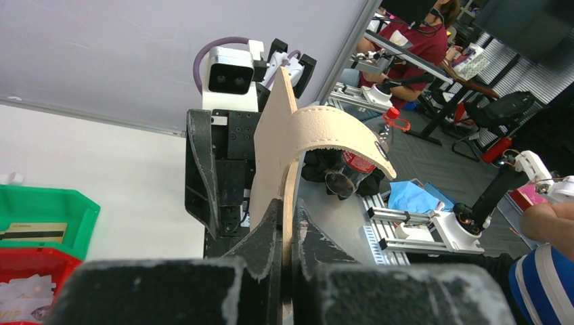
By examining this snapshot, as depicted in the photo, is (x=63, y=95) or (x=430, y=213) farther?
(x=430, y=213)

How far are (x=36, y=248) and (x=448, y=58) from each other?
11.453ft

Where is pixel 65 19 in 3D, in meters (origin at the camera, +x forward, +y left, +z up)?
(0.675, 0.528, 0.334)

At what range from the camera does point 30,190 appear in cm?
52.8

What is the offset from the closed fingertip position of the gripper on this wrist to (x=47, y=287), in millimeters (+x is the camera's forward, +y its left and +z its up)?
(340, 410, -190)

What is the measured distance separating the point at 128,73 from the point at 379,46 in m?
0.821

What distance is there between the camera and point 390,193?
2.134m

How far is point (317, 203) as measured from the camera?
0.890m

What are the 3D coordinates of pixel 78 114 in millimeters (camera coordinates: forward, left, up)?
(816, 601, 139)

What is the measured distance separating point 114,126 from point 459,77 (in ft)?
10.054

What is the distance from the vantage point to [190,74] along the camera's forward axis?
816 mm

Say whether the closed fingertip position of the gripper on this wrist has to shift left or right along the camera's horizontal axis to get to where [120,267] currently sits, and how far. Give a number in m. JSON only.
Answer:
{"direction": "left", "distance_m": 0.018}

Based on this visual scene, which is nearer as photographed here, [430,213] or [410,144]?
[430,213]

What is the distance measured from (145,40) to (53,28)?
0.199 metres

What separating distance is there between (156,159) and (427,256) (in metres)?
0.869

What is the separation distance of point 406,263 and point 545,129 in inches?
138.96

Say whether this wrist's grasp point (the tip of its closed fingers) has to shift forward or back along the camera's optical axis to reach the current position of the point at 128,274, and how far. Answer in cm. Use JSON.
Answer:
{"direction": "back", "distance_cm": 11.6}

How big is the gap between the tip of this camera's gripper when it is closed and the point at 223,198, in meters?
0.172

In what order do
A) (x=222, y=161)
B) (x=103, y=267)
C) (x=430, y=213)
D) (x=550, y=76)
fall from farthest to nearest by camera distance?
(x=550, y=76) → (x=430, y=213) → (x=222, y=161) → (x=103, y=267)

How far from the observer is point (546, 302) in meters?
0.797

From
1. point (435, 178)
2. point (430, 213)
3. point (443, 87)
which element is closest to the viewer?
point (430, 213)

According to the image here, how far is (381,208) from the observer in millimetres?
957

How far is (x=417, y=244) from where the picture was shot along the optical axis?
0.910 metres

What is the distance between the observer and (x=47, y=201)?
21.61 inches

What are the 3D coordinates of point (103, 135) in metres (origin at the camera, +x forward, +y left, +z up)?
(0.763, 0.493, 0.073)

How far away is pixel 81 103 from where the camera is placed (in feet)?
2.709

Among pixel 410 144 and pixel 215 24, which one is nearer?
pixel 215 24
